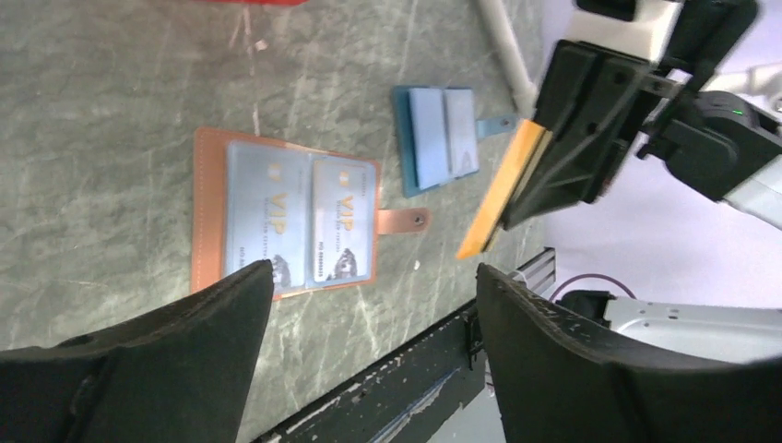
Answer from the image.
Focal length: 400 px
<question>If the pale VIP credit card seen at column 267, row 226 is the target, which direction of camera turn would correct the aim, left or right?</question>
<answer>Left</answer>
<question>Which side should I shove the pale VIP credit card seen at column 267, row 226 from, right or left, so it slides out of the frame across the closer side edge?</question>
<answer>Right</answer>
